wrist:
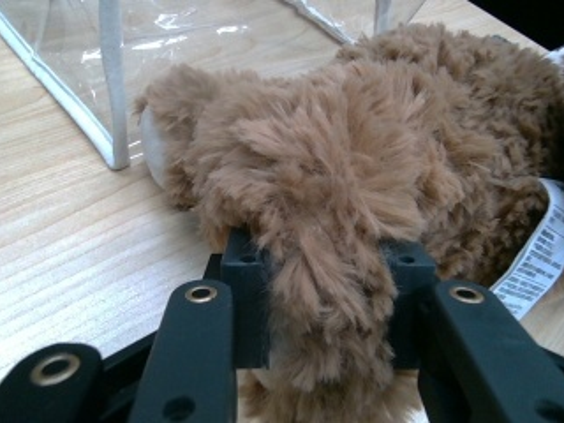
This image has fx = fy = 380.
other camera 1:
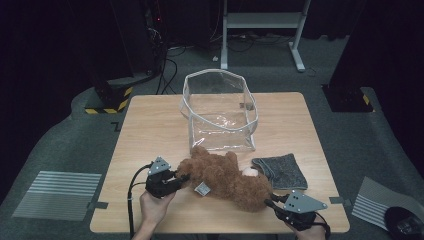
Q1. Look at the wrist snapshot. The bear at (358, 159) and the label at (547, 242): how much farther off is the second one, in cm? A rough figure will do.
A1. 3

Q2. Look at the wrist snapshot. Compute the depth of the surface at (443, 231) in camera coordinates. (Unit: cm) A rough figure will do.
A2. 12

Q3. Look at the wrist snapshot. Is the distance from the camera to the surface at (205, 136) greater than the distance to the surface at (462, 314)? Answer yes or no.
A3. yes

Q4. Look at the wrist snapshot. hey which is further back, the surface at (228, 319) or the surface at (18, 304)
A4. surface at (18, 304)

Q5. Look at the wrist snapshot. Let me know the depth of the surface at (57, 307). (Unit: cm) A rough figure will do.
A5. 16

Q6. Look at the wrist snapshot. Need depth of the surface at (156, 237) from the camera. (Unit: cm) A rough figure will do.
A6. 20

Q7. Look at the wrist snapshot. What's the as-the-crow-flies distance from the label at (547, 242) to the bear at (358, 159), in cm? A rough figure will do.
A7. 7

